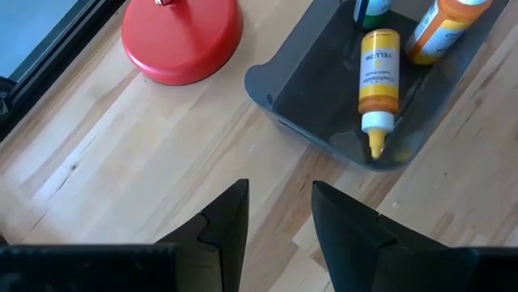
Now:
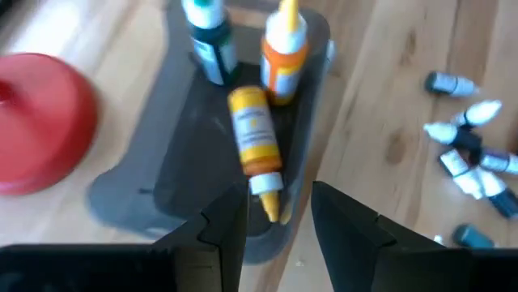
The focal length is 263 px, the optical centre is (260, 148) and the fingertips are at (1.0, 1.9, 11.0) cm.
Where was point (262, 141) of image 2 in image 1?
[383, 81]
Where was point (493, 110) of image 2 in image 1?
out of view
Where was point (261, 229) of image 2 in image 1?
[364, 159]
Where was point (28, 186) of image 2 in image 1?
[177, 79]
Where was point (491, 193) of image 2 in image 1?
out of view
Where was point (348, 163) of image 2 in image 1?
[470, 129]
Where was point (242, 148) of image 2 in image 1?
[362, 85]
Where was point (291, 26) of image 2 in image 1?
out of view
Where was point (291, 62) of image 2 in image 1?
[466, 16]
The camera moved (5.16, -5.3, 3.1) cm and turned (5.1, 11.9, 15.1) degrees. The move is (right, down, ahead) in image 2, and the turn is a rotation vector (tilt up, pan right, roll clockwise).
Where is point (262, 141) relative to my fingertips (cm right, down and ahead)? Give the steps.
In image 1: (383, 81)
Lens distortion: small
Corrected for the turn = (383, 81) rotated by (-5.1, -11.9, -15.1) degrees = (304, 88)
Parallax in y = 88 - 141 = -53 px
Pixels from centre = 88 - 148 = -60 px
Depth = (focal length · move down - pixels from centre · move ahead) / parallax = (263 · (-5.3) - (-60) · 3.1) / (-53) = (-1393.9 - (-186)) / (-53) = -1207.9 / (-53) = 22.8 cm
Right of the camera = (x - centre x) · depth / focal length = (262 - 260) · 22.8 / 263 = 0.2 cm
Down from the camera = (y - centre y) · depth / focal length = (141 - 148) · 22.8 / 263 = -0.6 cm
From the fingertips = (right, down, depth) - fingertips = (0.2, -0.6, 22.8) - (1.0, 1.9, 11.0) = (-0.8, -2.5, 11.8) cm
Between the fingers? no
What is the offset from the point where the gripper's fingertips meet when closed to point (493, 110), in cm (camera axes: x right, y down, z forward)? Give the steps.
In image 1: out of view, so can't triangulate
Depth by eye ≈ 22.6 cm
Right of the camera ≈ 20.3 cm
Down from the camera ≈ -3.3 cm
From the fingertips = (right, down, depth) - fingertips = (20.3, -3.3, 22.6) - (1.0, 1.9, 11.0) = (19.3, -5.2, 11.6) cm
Between the fingers? no
